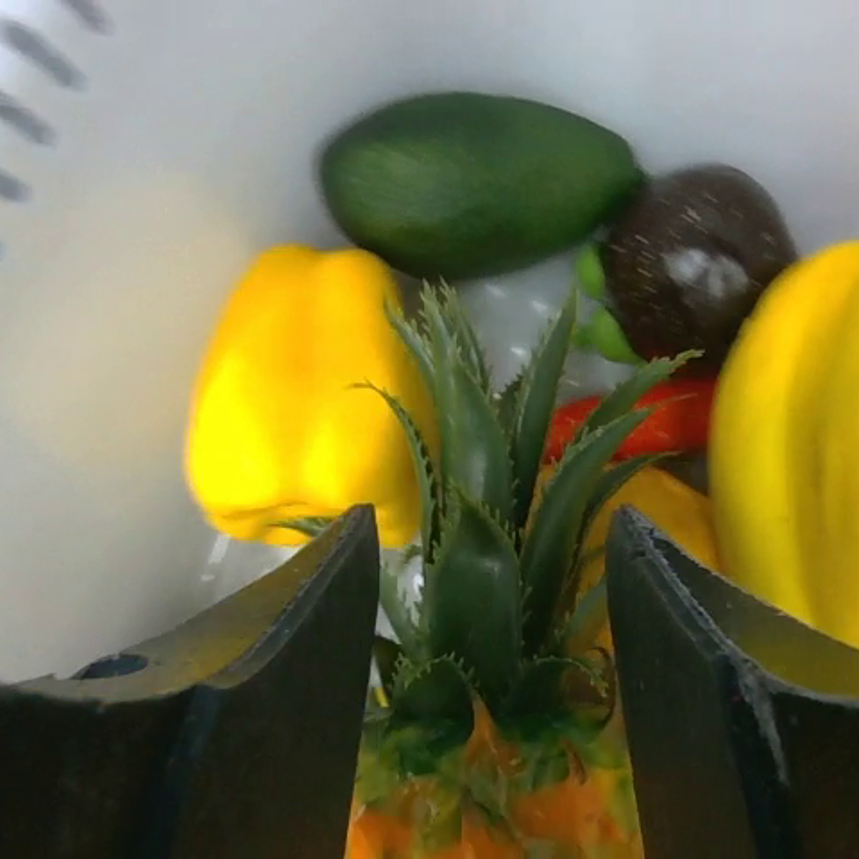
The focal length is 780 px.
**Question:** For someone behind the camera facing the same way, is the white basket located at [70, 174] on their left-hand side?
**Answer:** Yes.

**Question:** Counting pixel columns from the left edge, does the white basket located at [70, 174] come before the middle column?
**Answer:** Yes.

